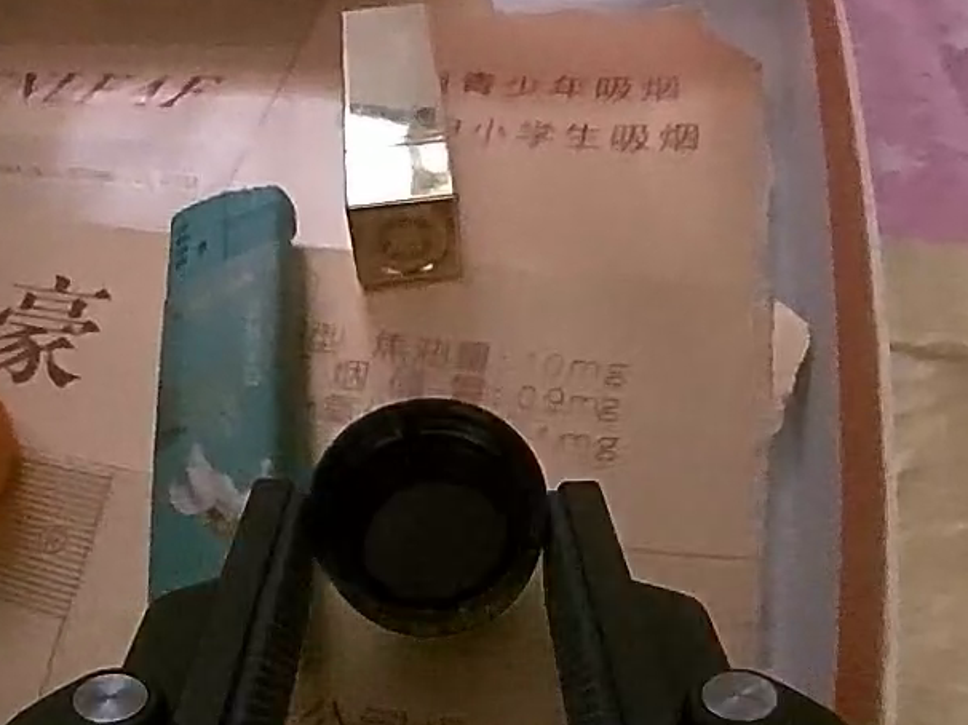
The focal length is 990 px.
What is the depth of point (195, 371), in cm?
15.1
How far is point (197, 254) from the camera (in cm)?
16.4
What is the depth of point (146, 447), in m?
0.16
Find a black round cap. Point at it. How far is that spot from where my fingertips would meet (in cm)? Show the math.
Where the fingertips would meet: pixel (443, 525), depth: about 12.9 cm
Black round cap: pixel (430, 503), depth: about 12.6 cm
Ahead = object depth - fingertip depth = 12.6 - 12.9 = -0.3 cm
Right of the fingertips: about -0.2 cm
Down from the fingertips: about -0.4 cm
Distance = sqrt(ahead^2 + right^2 + down^2) = sqrt((-0.3)^2 + (-0.2)^2 + (-0.4)^2) = 0.5 cm
